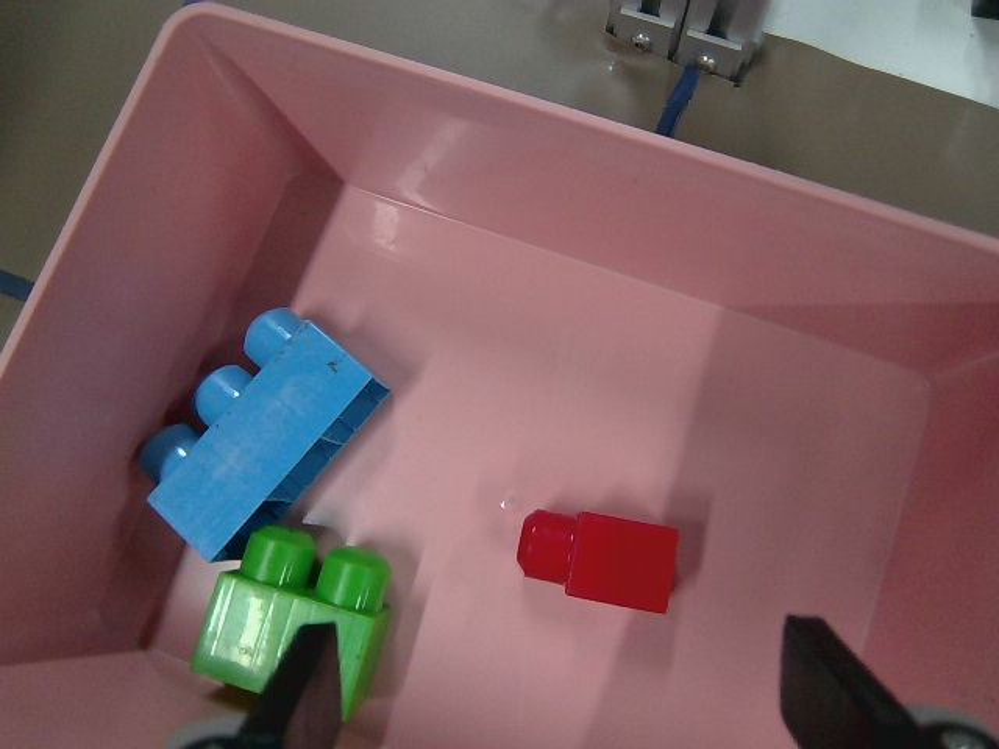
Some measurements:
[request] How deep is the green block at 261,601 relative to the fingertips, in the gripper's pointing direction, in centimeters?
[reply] About 11.1cm
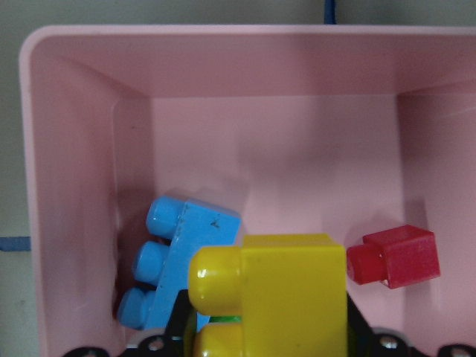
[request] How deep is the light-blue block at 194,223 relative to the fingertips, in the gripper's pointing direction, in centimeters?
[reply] About 5.2cm
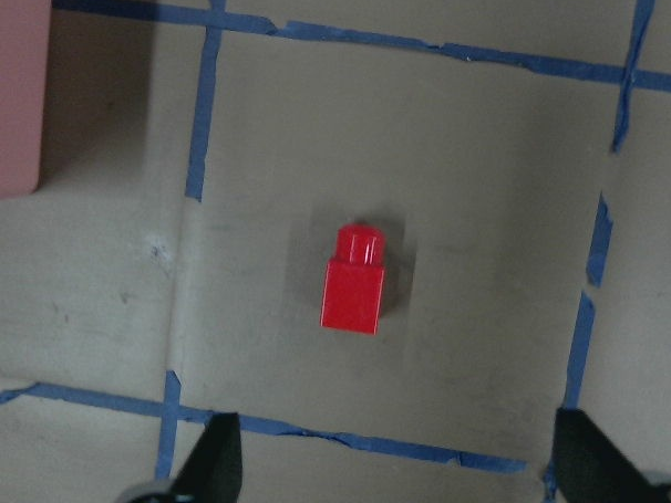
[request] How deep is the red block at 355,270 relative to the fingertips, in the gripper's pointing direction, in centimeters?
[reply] About 11.5cm
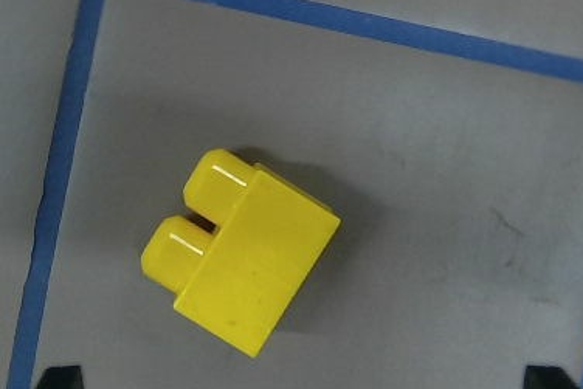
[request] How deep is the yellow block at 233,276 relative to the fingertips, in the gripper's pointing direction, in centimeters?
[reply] About 10.9cm
